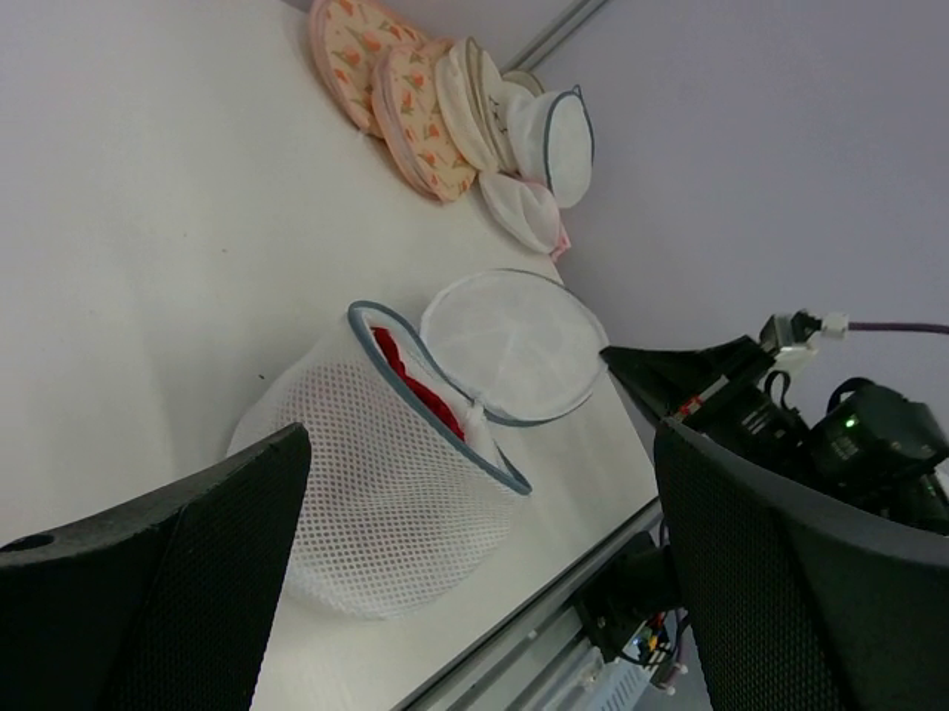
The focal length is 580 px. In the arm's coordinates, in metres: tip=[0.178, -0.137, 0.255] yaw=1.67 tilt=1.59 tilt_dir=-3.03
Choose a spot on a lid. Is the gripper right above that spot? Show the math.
Lid: pixel (515, 341)
Going straight down, the gripper lands at: (118, 632)
Error right in the image ≈ 0.193 m
Error up in the image ≈ 0.255 m
Image right, in the arm's axes = (cos(yaw), sin(yaw)) = (cos(1.67), sin(1.67)) = (-0.099, 0.995)
Image up, in the arm's axes = (-sin(yaw), cos(yaw)) = (-0.995, -0.099)
Move = error right × image right + error up × image up = 0.193 × (-0.099, 0.995) + 0.255 × (-0.995, -0.099) = (-0.273, 0.167) m
Target = tip + move = (0.178, -0.137) + (-0.273, 0.167) = (-0.095, 0.030) m
Distance to move = √((-0.273)² + 0.167²) = 0.320 m
Lined up (within 0.02 m)? 0.320 ≥ 0.02, so no
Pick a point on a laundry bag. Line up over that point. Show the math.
Laundry bag: pixel (409, 504)
Going straight down, the gripper lands at: (118, 632)
Error right in the image ≈ 0.101 m
Error up in the image ≈ 0.071 m
Image right, in the arm's axes = (cos(yaw), sin(yaw)) = (cos(1.67), sin(1.67)) = (-0.099, 0.995)
Image up, in the arm's axes = (-sin(yaw), cos(yaw)) = (-0.995, -0.099)
Move = error right × image right + error up × image up = 0.101 × (-0.099, 0.995) + 0.071 × (-0.995, -0.099) = (-0.081, 0.093) m
Target = tip + move = (0.178, -0.137) + (-0.081, 0.093) = (0.097, -0.044) m
Distance to move = √((-0.081)² + 0.093²) = 0.123 m
Already lined up (within 0.02 m)? 0.123 ≥ 0.02, so no
